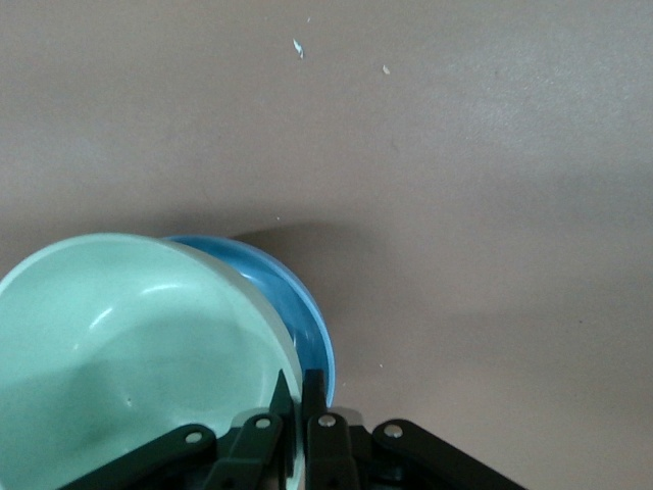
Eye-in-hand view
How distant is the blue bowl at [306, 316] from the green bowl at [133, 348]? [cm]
8.3 cm

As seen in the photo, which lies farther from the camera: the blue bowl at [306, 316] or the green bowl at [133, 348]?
the blue bowl

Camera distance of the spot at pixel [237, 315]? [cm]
17.4 cm

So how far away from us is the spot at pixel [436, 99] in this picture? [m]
0.207 m

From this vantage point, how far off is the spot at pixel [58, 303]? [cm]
16.1 cm

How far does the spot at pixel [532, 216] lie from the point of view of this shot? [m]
0.213 m

